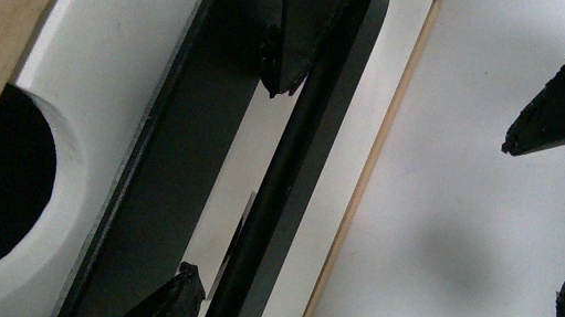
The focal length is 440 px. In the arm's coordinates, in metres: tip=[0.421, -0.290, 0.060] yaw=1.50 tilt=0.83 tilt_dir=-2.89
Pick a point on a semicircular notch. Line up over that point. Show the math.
Semicircular notch: pixel (13, 177)
Going straight down, the gripper lands at: (434, 289)
Gap right in the image ≈ -0.066 m
Gap up in the image ≈ 0.018 m
Image right, in the arm's axes = (cos(yaw), sin(yaw)) = (cos(1.50), sin(1.50)) = (0.071, 0.997)
Image up, in the arm's axes = (-sin(yaw), cos(yaw)) = (-0.997, 0.071)
Move = gap right · image right + gap up · image up = -0.066 · (0.071, 0.997) + 0.018 · (-0.997, 0.071) = (-0.023, -0.065) m
Target = tip + move = (0.421, -0.290) + (-0.023, -0.065) = (0.398, -0.355) m
Distance to move = √((-0.023)² + (-0.065)²) = 0.069 m
Lined up to begin with (within 0.02 m)? 0.069 ≥ 0.02, so no
